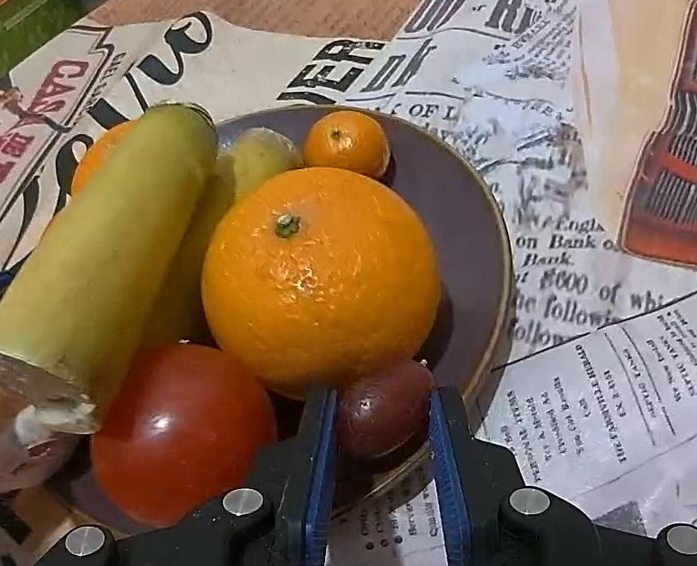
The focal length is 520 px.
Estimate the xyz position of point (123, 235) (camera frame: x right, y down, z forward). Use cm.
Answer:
(-5.4, -1.1, 11.5)

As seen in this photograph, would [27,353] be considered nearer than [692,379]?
Yes

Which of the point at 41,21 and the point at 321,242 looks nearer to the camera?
the point at 321,242

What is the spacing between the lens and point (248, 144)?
18.7cm

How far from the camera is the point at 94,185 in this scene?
125mm

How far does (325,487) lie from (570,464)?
0.262ft

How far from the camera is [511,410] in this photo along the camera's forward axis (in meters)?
0.142

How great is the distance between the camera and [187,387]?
112mm

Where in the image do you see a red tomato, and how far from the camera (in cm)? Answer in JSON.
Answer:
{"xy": [180, 432], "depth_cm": 10.7}

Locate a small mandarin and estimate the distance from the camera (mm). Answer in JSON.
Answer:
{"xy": [348, 145], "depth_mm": 188}

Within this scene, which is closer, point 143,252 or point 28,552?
point 143,252

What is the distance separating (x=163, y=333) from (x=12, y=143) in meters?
0.290

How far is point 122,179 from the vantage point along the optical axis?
0.416ft

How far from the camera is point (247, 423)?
115 mm

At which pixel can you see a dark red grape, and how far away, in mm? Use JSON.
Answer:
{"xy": [383, 413], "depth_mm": 116}

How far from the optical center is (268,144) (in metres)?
0.187

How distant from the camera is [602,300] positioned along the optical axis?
0.155 metres

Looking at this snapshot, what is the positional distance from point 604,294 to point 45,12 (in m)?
1.622

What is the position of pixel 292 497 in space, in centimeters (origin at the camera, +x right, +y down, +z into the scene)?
(-0.9, 3.5, 8.0)

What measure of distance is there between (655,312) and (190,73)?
306 millimetres
